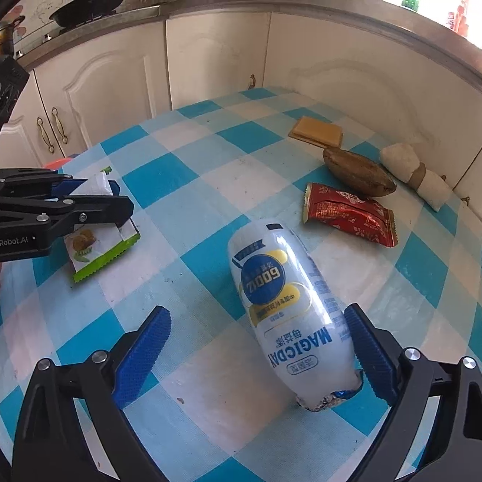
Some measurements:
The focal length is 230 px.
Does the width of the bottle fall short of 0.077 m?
Yes

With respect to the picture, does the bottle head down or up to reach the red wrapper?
Up

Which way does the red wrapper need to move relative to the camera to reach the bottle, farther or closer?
Closer

